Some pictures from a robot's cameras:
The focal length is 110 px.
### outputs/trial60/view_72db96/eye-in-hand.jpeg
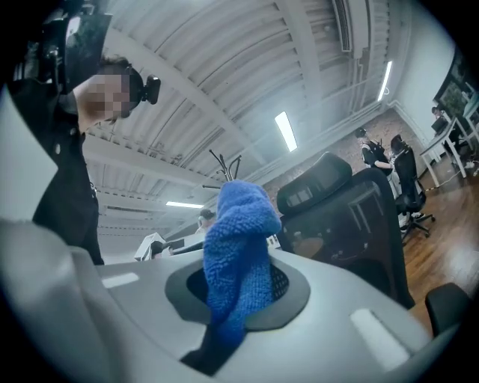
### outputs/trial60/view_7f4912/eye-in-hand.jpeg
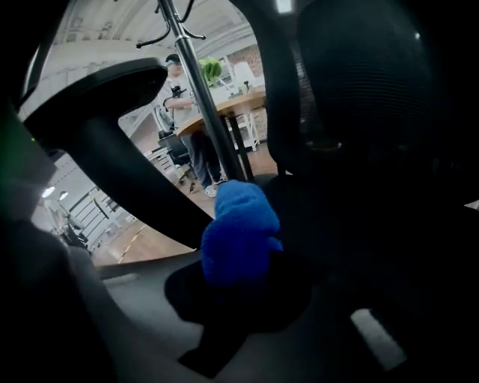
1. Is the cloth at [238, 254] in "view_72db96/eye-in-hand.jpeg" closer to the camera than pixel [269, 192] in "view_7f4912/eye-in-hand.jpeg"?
Yes
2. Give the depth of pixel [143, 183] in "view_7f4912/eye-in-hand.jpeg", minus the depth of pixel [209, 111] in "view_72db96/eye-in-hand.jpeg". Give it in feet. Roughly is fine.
-4 feet
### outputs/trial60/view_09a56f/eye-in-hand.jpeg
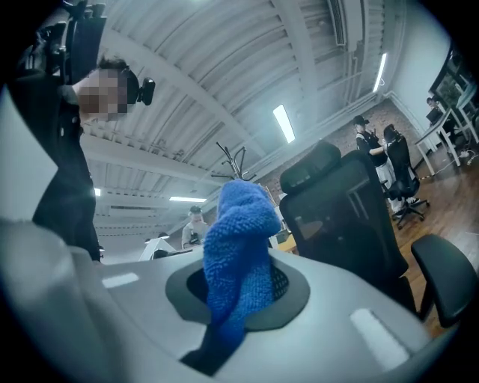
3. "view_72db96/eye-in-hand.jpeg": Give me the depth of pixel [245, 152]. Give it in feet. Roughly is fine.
About 8 feet
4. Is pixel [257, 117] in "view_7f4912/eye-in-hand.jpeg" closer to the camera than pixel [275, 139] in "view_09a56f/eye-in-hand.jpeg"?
Yes
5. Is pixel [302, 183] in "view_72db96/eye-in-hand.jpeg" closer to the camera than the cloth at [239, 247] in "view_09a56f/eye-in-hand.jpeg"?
No
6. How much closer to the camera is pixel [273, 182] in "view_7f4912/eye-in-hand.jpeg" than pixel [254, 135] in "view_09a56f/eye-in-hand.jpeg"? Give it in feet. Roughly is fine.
7 feet
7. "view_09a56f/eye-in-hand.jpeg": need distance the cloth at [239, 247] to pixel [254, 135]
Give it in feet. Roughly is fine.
About 9 feet
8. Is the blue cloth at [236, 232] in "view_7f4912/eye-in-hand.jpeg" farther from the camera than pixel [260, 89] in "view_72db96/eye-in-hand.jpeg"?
No
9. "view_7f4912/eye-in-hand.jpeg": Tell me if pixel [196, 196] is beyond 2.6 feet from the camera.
Yes
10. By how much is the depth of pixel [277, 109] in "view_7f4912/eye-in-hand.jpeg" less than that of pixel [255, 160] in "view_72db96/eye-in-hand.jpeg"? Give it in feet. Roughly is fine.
9 feet
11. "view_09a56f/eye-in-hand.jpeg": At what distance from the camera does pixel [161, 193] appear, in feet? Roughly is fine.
About 10 feet
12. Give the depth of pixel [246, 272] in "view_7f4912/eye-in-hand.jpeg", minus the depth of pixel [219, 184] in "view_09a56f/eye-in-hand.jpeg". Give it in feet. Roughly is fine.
-12 feet
